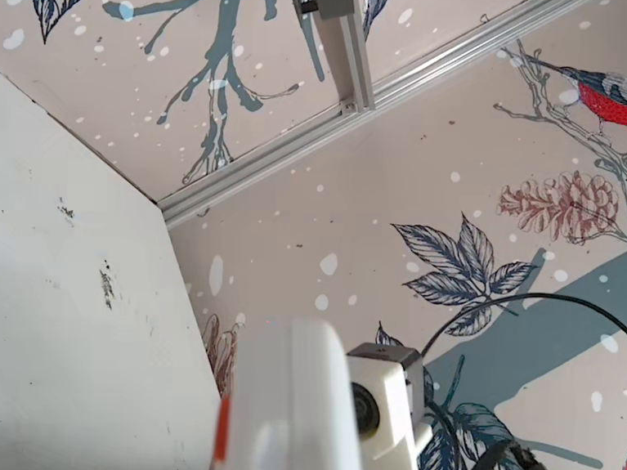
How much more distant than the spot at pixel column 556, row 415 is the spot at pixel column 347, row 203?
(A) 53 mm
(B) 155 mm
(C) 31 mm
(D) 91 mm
B
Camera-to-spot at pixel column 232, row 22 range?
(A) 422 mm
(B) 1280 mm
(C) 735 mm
C
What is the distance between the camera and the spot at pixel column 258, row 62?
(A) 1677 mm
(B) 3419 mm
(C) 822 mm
C
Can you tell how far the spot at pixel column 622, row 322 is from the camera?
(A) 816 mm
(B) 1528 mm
A
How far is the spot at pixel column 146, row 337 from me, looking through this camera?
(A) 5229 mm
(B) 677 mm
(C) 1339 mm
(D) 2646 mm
B
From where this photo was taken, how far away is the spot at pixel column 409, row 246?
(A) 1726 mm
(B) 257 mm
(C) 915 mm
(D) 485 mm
C
